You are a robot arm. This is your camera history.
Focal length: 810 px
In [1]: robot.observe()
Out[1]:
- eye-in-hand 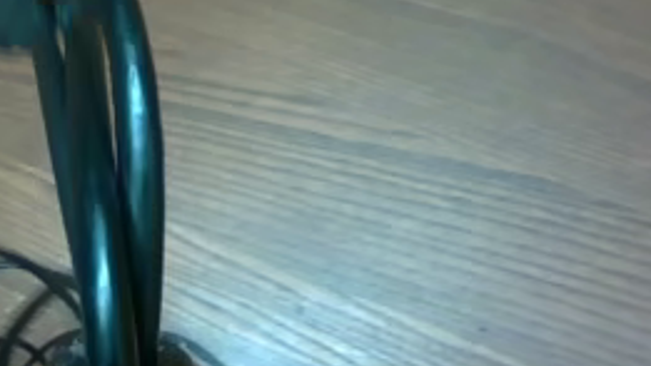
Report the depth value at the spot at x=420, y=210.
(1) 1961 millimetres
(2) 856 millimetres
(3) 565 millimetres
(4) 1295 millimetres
3
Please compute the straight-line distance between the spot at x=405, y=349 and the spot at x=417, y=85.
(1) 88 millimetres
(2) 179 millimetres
2
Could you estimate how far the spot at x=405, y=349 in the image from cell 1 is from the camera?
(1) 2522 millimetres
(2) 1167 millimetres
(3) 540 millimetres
3
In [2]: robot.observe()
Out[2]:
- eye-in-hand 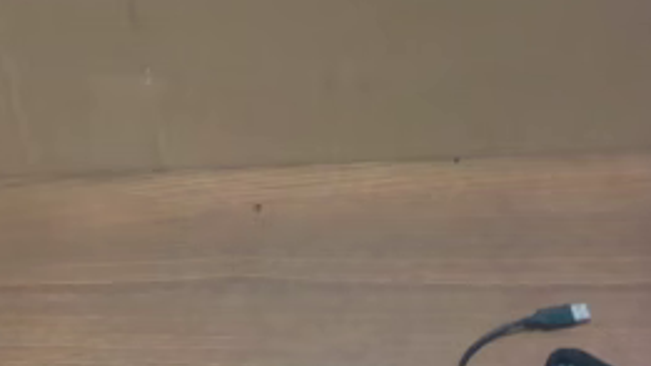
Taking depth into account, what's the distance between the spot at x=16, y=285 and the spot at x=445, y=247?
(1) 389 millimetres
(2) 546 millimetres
1
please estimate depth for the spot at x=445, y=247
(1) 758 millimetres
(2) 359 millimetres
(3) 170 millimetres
1
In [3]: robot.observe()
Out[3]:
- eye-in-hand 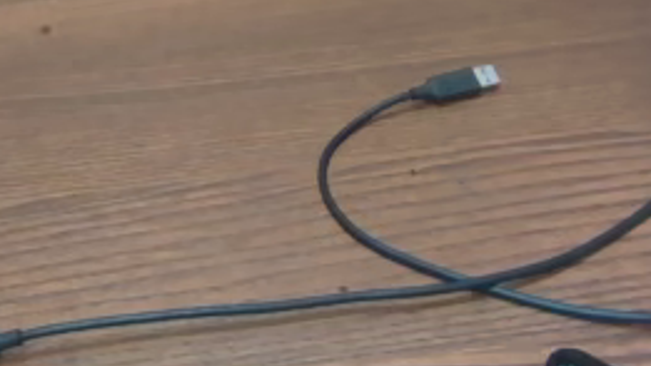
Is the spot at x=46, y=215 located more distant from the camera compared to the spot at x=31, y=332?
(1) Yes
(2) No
1
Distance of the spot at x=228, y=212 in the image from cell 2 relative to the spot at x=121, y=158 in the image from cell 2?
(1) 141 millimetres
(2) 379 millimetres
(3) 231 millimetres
1
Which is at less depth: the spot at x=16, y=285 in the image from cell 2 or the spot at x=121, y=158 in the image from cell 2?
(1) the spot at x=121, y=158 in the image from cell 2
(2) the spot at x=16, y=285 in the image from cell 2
2
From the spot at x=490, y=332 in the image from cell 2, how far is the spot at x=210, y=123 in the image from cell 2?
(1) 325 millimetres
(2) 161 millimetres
1
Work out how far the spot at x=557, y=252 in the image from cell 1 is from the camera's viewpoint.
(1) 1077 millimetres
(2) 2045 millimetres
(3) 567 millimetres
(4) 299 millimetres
3
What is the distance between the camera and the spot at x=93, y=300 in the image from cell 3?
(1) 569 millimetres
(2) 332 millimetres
2
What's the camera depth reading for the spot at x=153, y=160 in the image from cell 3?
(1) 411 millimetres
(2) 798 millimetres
1
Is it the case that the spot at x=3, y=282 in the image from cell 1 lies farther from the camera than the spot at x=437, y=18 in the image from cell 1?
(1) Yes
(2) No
2
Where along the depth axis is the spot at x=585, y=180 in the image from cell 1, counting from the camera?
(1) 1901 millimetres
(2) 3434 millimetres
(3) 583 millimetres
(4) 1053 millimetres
3
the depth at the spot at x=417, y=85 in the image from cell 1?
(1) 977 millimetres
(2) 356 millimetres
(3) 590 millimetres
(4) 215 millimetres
3
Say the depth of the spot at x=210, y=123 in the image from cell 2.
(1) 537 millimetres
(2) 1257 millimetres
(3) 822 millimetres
3
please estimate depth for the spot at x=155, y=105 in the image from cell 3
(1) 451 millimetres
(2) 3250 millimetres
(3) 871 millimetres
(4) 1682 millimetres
1
